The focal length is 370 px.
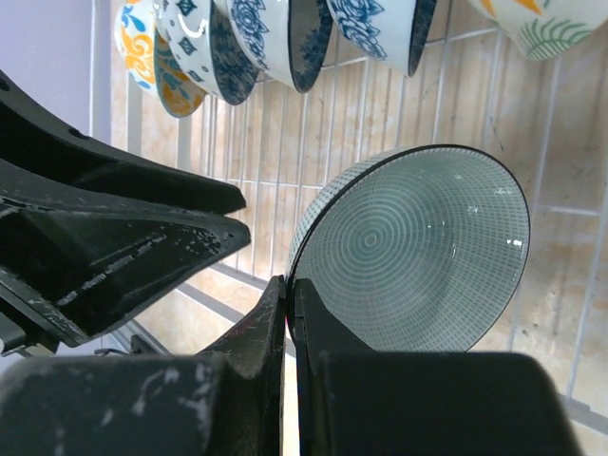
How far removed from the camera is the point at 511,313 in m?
0.223

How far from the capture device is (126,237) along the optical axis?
14.9cm

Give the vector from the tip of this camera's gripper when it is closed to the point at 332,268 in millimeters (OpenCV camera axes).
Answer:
(17, -3, 19)

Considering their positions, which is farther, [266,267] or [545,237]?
[266,267]

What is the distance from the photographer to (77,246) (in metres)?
0.145

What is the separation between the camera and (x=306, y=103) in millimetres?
336

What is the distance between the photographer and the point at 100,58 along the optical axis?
740mm

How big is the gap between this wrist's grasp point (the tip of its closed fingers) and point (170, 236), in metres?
0.055

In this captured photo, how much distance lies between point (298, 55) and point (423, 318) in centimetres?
18.6

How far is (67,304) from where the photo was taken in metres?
0.144

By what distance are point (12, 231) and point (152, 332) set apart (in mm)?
556

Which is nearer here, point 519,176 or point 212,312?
point 519,176

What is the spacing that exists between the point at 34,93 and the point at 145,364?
86.0cm

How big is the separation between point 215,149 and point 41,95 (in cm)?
48.3

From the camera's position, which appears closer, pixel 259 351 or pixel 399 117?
pixel 259 351

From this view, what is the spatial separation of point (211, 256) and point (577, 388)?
0.207 metres

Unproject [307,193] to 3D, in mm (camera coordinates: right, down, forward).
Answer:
(3, -35, 343)

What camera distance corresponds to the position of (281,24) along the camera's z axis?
0.172 meters

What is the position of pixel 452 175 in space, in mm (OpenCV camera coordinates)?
(62, -23, 155)

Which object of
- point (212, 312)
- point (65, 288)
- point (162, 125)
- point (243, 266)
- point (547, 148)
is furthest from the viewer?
point (162, 125)

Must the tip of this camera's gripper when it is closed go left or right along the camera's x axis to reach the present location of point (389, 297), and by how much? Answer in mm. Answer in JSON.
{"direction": "right", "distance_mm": 45}

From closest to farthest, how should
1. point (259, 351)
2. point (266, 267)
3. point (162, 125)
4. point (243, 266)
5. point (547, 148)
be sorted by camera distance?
1. point (259, 351)
2. point (547, 148)
3. point (266, 267)
4. point (243, 266)
5. point (162, 125)

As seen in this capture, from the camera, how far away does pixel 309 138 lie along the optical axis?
0.338 meters

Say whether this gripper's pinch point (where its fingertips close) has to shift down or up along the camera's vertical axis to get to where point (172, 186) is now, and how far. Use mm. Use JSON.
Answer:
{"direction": "up", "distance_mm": 41}

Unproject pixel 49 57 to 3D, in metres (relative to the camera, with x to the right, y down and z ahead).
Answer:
(-0.478, -0.327, 0.692)

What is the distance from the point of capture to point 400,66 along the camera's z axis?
157 mm

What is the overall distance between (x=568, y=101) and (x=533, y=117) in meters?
0.017
